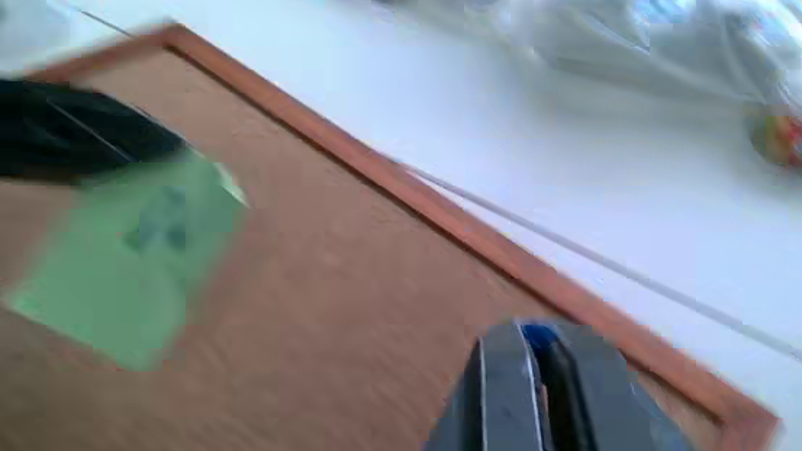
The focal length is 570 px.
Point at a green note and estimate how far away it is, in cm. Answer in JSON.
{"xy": [113, 280], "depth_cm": 18.6}
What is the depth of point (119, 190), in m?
0.18
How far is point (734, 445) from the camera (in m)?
0.20
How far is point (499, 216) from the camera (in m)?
0.27
